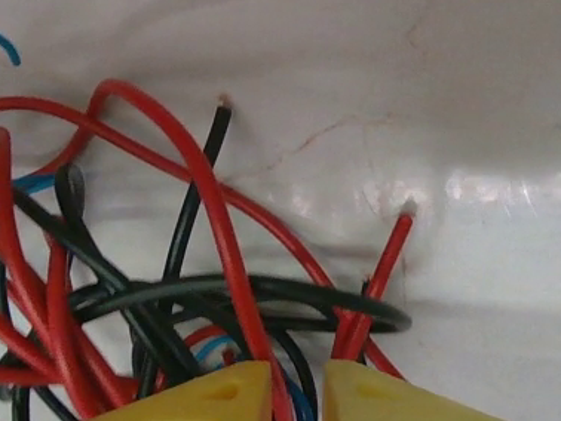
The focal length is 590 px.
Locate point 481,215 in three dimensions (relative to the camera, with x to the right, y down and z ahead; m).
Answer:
(0.039, 0.001, 0.114)

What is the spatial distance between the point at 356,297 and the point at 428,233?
2.0cm

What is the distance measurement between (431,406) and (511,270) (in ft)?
0.17

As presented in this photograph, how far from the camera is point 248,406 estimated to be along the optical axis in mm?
76

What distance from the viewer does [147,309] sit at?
11.3cm

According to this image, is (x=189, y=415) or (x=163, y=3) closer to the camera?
(x=189, y=415)

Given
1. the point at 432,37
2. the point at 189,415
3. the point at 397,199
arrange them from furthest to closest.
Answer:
the point at 397,199, the point at 432,37, the point at 189,415

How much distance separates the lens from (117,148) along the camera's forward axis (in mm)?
141

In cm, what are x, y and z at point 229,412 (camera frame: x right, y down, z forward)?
(-0.6, 2.5, 7.4)

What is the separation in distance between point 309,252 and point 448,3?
6.4cm

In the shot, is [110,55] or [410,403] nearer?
[410,403]

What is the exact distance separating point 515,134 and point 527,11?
0.072ft

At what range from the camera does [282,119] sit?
119 mm

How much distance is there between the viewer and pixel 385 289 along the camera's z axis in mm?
134

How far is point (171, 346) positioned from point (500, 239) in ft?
0.22

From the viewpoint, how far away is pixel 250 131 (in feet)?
0.41

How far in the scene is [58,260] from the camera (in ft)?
0.36

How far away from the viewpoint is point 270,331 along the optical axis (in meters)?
0.14

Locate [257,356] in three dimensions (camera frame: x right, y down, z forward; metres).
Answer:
(-0.004, 0.026, 0.106)

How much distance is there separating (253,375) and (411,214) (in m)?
0.05

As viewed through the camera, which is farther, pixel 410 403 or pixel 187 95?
pixel 187 95

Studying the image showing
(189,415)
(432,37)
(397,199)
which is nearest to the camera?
(189,415)

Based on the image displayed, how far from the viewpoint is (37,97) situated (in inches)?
5.60
